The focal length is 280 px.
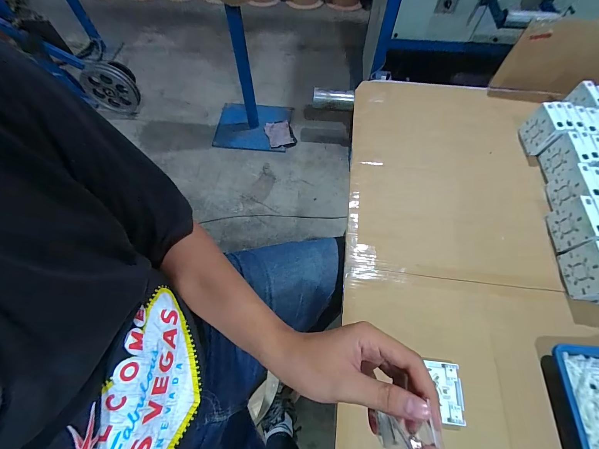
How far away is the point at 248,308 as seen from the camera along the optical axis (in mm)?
309

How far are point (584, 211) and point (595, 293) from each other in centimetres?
15.1

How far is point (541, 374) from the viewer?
0.456 meters

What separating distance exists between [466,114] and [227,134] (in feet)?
4.376

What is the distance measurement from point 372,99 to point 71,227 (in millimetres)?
780

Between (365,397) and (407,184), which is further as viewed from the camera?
(407,184)

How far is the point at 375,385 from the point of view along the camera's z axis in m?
0.227

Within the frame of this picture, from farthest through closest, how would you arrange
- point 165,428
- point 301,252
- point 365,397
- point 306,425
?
point 306,425
point 301,252
point 165,428
point 365,397

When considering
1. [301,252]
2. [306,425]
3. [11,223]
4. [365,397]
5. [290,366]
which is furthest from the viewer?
[306,425]

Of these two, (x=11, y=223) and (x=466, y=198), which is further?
(x=466, y=198)

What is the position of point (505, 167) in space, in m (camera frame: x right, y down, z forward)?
(0.495, -0.138, 0.663)

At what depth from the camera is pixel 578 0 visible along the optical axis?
1240 millimetres

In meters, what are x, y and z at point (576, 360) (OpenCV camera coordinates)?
(0.453, 0.222, 0.451)

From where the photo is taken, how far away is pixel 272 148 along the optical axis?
5.375 feet

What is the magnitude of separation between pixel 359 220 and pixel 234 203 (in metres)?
1.005

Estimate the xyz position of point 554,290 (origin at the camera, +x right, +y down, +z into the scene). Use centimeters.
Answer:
(48.9, 12.7, 52.8)

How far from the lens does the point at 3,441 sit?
17.3 cm

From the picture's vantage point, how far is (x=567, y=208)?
1.813 feet

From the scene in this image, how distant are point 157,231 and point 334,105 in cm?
137.9

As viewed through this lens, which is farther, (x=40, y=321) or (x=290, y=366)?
(x=290, y=366)

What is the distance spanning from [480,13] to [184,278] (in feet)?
5.309

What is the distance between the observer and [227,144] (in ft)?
5.466

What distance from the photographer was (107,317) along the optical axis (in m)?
0.240
